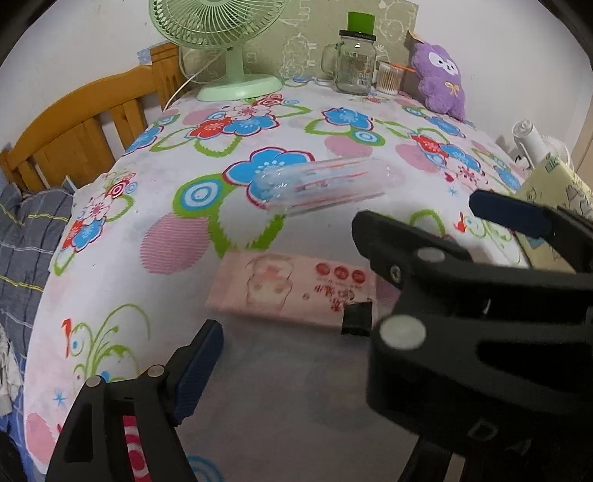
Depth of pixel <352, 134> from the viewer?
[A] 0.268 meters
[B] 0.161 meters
[A]
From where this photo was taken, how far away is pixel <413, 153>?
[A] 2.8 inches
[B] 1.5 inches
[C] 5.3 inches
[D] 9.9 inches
[D]
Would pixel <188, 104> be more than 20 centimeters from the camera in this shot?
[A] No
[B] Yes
[B]
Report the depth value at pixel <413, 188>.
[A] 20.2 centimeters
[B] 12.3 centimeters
[A]
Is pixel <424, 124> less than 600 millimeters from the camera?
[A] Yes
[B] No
[A]
